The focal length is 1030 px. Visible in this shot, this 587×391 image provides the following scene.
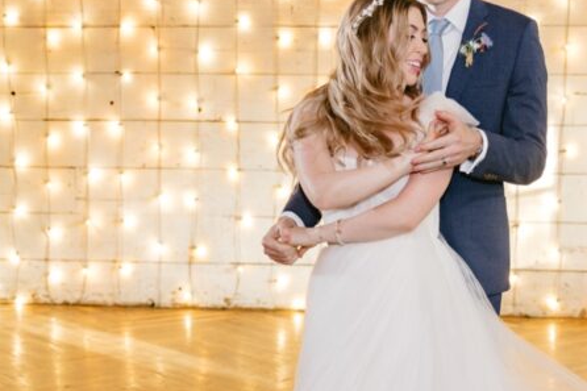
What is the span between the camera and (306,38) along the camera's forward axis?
19.1ft

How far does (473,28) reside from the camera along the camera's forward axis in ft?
7.42

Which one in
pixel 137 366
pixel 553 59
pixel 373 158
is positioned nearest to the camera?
pixel 373 158

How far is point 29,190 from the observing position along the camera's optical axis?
6174 millimetres

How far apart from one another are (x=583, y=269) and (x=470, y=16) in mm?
3584

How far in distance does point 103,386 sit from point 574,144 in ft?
9.31

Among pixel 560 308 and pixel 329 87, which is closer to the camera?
pixel 329 87

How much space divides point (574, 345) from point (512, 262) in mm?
890

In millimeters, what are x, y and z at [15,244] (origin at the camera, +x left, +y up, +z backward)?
(1607, -291, -6203)

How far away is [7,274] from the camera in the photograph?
6211 mm

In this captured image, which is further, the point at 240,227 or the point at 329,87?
the point at 240,227

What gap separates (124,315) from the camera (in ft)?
19.0

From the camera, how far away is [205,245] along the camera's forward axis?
236 inches

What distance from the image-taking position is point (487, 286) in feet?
7.27

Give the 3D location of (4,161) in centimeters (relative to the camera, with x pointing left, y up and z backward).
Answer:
(165, 19, -620)

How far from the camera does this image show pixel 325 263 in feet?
6.79

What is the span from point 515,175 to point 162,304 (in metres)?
4.18

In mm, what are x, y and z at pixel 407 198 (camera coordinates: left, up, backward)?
(-216, -5, -1953)

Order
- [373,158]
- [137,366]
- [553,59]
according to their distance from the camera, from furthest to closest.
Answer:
[553,59] → [137,366] → [373,158]

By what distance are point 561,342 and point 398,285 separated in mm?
3221

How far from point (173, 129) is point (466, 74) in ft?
12.8

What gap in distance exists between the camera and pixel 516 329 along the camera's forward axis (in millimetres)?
5224
